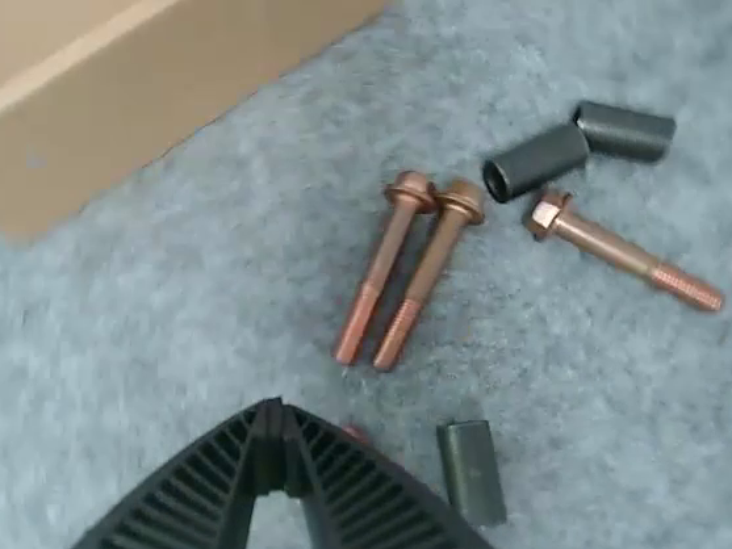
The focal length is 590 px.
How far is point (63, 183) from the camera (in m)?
0.220
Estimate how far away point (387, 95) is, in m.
0.244
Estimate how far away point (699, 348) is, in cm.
21.7
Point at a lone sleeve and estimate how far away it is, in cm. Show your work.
Location: (471, 469)
Endpoints: (462, 422), (480, 527)
Size in pixels = √((480 - 462)² + (527 - 422)²) = 107 px
Real size ≈ 3.4 cm
Distance from the camera = focal length · real size / size in pixels = 590 · 3.4 / 107 = 18.7 cm
